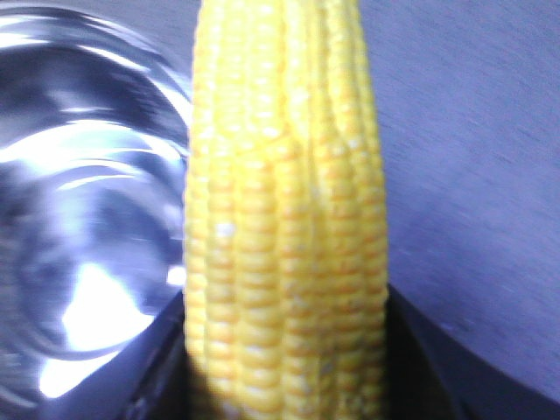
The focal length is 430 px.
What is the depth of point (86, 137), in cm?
29.1
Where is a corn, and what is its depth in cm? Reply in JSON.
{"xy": [286, 227], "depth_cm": 7.9}
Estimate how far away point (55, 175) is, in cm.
29.9
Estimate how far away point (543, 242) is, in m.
0.32
